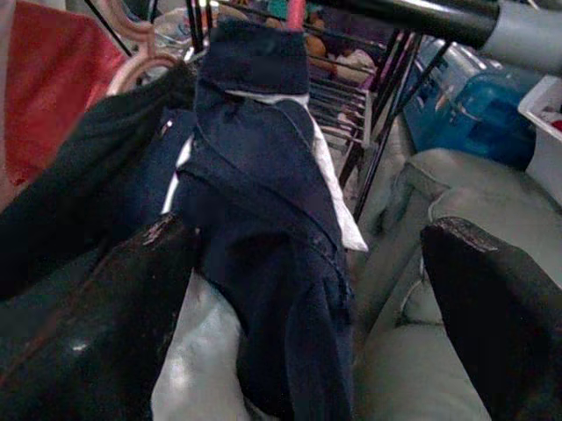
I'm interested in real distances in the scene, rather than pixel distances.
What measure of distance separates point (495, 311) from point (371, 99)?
0.994 meters

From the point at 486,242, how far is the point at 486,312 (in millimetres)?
15

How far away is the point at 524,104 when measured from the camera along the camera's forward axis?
0.731 meters

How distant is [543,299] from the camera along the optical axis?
0.062 metres

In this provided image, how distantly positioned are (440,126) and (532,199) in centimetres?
25.2

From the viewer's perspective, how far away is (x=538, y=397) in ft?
0.205

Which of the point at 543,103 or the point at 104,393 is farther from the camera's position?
the point at 543,103

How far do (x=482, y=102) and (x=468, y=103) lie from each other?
0.027m

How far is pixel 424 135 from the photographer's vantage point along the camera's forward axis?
0.868m

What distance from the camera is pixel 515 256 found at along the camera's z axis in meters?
0.072

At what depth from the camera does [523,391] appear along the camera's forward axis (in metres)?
0.064

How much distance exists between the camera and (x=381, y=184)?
89.5 centimetres

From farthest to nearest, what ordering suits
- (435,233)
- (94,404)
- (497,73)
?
(497,73) → (435,233) → (94,404)

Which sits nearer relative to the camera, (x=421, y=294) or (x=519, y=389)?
(x=519, y=389)

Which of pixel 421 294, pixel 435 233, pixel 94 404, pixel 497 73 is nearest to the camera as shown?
pixel 94 404

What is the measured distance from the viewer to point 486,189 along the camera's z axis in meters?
0.653

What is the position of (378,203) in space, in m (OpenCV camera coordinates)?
(0.245, -0.009, 0.903)

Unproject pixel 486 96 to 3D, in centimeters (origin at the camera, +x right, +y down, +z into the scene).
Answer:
(43.8, -23.6, 75.5)

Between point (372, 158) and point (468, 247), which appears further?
point (372, 158)

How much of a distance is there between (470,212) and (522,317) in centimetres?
59.2

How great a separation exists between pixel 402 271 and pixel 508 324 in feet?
2.301

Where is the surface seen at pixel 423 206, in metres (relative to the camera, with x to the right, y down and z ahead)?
(0.289, 0.000, 0.724)

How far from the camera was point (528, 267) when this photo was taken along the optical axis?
0.069m
